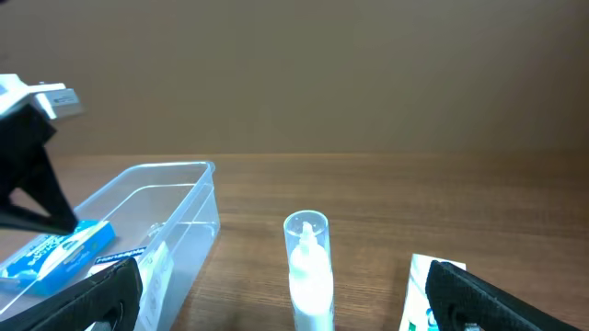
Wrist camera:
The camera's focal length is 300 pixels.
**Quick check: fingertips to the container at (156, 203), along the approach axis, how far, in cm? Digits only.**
30

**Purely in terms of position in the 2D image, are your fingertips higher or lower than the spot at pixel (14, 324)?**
higher

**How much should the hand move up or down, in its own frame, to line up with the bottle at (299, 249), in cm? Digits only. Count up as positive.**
-6

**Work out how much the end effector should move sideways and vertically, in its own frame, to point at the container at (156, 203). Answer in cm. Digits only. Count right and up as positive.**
[-20, -16]

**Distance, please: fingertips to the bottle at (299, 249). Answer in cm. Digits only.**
10

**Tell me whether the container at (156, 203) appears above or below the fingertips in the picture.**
above

